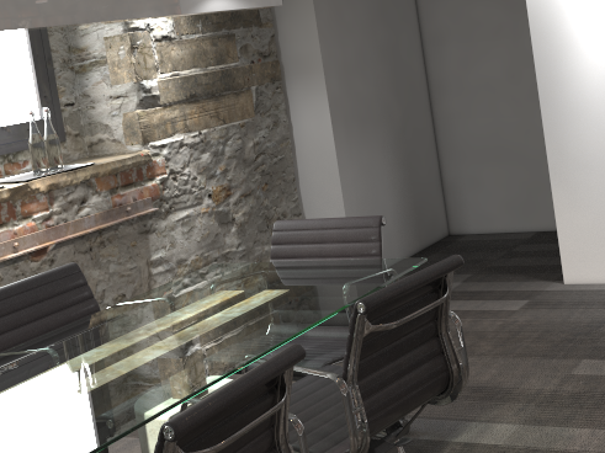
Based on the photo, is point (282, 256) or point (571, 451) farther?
point (282, 256)

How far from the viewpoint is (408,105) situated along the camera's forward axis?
23.9 feet

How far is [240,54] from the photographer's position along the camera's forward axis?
20.3 feet

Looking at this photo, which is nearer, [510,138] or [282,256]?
[282,256]

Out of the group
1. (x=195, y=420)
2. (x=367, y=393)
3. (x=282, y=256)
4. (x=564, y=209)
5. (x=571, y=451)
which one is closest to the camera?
(x=195, y=420)

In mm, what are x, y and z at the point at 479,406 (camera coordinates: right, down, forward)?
(685, 692, 4282)

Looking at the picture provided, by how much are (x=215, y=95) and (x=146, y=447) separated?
9.92ft

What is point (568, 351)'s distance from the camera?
15.7ft

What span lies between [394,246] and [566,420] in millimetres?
3104

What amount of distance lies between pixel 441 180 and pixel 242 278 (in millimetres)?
4041

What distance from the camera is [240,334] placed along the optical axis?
122 inches

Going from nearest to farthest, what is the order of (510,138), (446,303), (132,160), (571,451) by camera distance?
(446,303) < (571,451) < (132,160) < (510,138)

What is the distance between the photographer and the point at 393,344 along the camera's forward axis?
9.76 feet

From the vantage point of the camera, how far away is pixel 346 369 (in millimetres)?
2795

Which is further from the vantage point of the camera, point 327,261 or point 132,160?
point 132,160

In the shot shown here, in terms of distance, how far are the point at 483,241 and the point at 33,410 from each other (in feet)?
16.4

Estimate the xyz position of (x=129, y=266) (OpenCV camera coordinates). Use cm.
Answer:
(-83, 19, 532)

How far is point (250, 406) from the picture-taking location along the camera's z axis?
2356mm

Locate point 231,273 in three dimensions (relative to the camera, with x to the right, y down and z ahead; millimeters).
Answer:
(-256, 168, 3947)

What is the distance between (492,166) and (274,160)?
179 cm

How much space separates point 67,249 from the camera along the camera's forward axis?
496 cm

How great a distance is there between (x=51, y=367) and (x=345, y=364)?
2.77 ft

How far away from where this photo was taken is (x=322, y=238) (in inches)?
158
